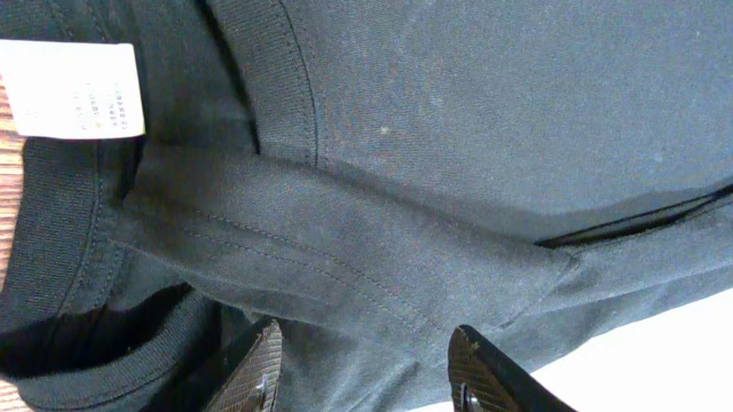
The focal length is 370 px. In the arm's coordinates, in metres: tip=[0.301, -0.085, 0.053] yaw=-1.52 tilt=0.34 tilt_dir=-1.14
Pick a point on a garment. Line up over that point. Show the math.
Garment: at (372, 164)
Where the gripper would land: (326, 259)
Error right in the image ≈ 0.022 m
Error up in the image ≈ 0.031 m
Image right, in the arm's axes = (cos(yaw), sin(yaw)) = (cos(-1.52), sin(-1.52)) = (0.051, -0.999)
Image up, in the arm's axes = (-sin(yaw), cos(yaw)) = (0.999, 0.051)
Move = error right · image right + error up · image up = 0.022 · (0.051, -0.999) + 0.031 · (0.999, 0.051) = (0.032, -0.020) m
Goal = tip + move = (0.301, -0.085) + (0.032, -0.020) = (0.333, -0.105) m
Distance to move = √(0.032² + (-0.020)²) = 0.038 m
Lined up already (within 0.02 m)? 0.038 ≥ 0.02, so no
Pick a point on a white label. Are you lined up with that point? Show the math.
White label: at (72, 87)
Where the gripper would land: (326, 259)
Error right in the image ≈ -0.071 m
Error up in the image ≈ 0.060 m
Image right, in the arm's axes = (cos(yaw), sin(yaw)) = (cos(-1.52), sin(-1.52)) = (0.051, -0.999)
Image up, in the arm's axes = (-sin(yaw), cos(yaw)) = (0.999, 0.051)
Move = error right · image right + error up · image up = -0.071 · (0.051, -0.999) + 0.060 · (0.999, 0.051) = (0.056, 0.074) m
Goal = tip + move = (0.301, -0.085) + (0.056, 0.074) = (0.357, -0.011) m
Distance to move = √(0.056² + 0.074²) = 0.093 m
Lined up (within 0.02 m)? 0.093 ≥ 0.02, so no
